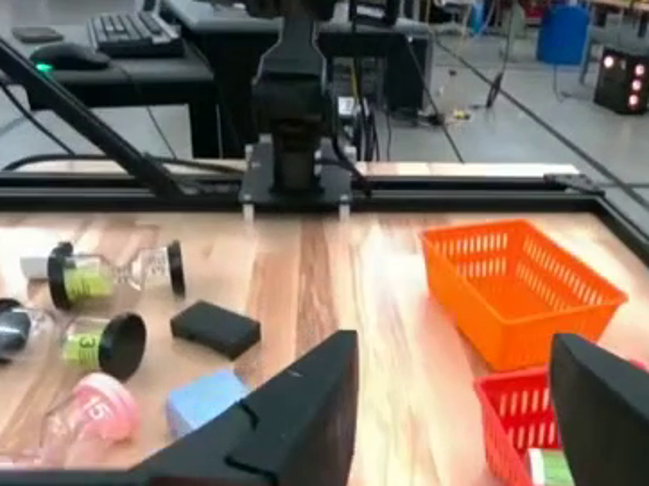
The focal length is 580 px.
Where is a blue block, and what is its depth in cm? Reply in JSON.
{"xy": [207, 397], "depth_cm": 35.7}
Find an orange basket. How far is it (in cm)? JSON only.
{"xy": [520, 293], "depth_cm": 54.2}
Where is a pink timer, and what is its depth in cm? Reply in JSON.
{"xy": [90, 422], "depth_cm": 33.4}
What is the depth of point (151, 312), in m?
0.480
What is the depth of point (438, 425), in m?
0.386
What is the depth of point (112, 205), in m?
0.643
